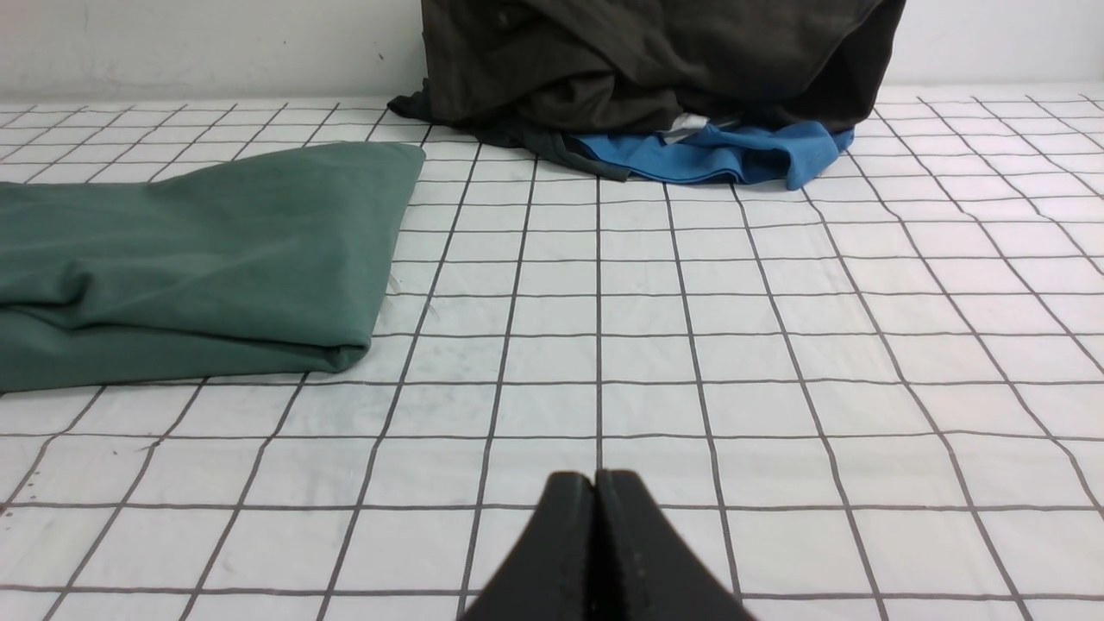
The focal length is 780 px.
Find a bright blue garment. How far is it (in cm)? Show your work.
Position in the image: (749, 153)
Opposite edges: (605, 162), (838, 154)
Size in the image = √((838 - 605)² + (162 - 154)²) = 233 px
True size ≈ 16.7 cm
Distance from the camera = focal length × true size / size in the image = 780 × 16.7 / 233 = 55.9 cm
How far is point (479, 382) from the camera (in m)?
0.377
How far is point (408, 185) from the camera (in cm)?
50.9
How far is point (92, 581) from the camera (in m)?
0.284
